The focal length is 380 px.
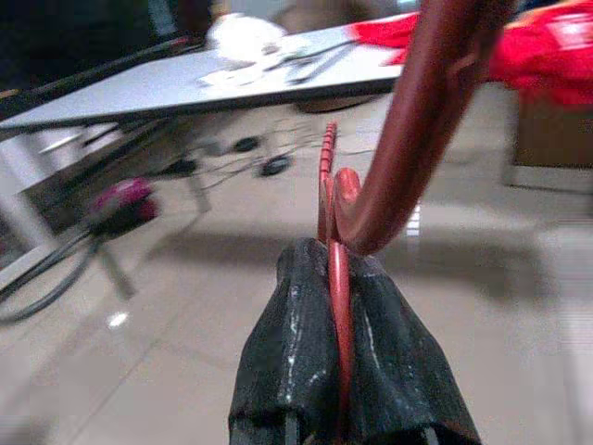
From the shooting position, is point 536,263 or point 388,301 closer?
point 388,301

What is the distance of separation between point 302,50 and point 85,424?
106.6cm

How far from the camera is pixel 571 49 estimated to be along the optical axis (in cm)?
53.0

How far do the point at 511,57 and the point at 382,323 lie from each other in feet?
2.021

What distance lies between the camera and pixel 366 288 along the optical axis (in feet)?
0.236

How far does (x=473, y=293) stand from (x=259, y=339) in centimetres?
105.8

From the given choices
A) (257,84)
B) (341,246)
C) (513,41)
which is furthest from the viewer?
(257,84)

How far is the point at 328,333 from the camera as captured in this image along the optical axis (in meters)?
0.063

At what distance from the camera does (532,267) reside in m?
1.030

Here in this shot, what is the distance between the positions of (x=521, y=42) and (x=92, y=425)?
1.199 m

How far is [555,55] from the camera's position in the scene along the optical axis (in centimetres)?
51.7

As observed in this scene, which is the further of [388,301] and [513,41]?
[513,41]

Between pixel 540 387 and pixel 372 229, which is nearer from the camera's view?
pixel 372 229

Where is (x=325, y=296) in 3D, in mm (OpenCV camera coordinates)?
(5, 14, 71)

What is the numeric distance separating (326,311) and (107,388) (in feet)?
3.784

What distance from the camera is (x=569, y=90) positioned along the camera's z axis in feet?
1.762

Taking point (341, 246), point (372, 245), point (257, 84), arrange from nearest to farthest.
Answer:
point (372, 245) → point (341, 246) → point (257, 84)

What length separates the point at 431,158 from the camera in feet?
0.210

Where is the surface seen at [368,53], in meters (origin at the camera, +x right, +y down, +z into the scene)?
(0.149, -0.367, 0.808)

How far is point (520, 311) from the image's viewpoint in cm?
93.5

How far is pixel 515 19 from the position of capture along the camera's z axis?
1.997ft

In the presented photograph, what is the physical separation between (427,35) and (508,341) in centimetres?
99.7

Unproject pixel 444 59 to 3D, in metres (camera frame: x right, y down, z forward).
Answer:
(0.024, -0.027, 0.061)
